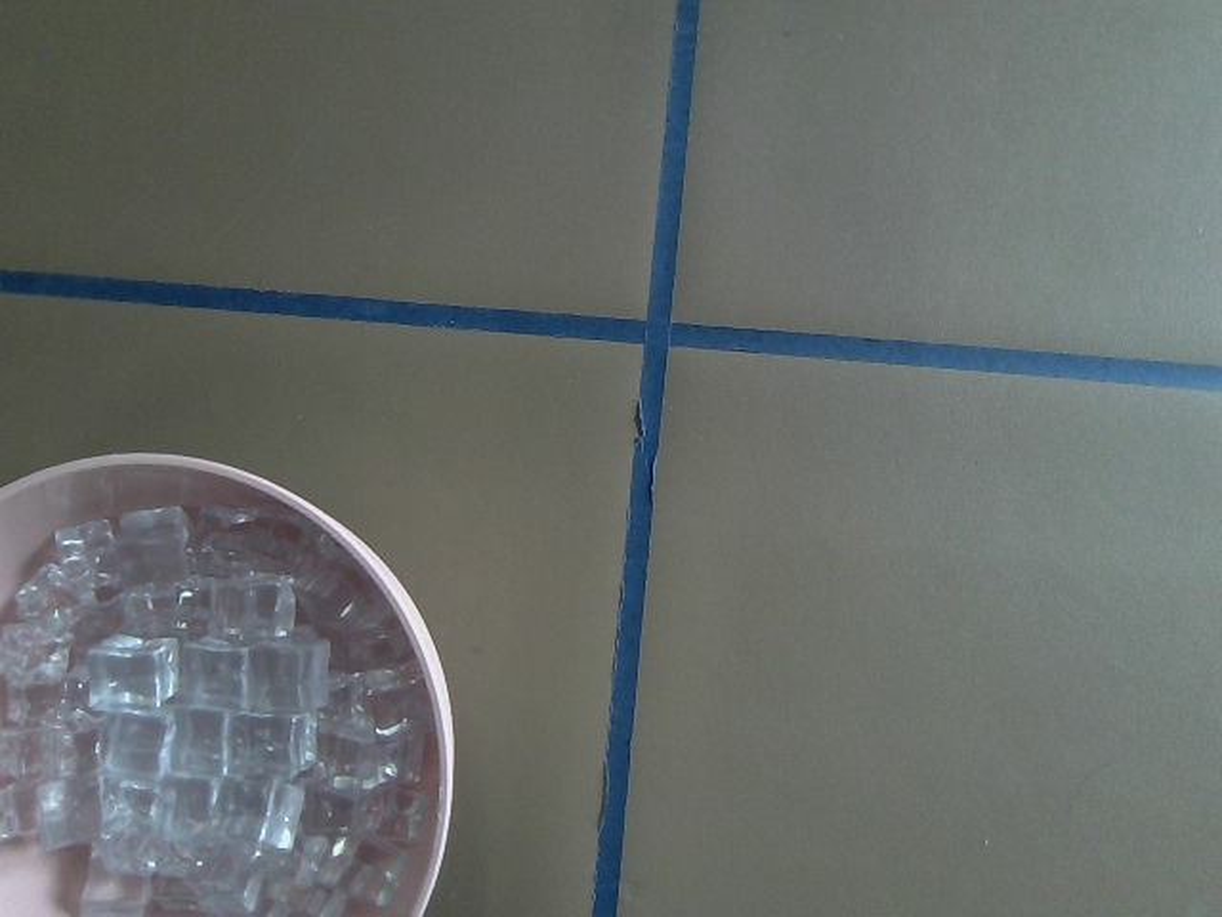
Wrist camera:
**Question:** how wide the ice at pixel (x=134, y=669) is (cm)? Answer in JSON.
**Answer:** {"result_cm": 3.0}

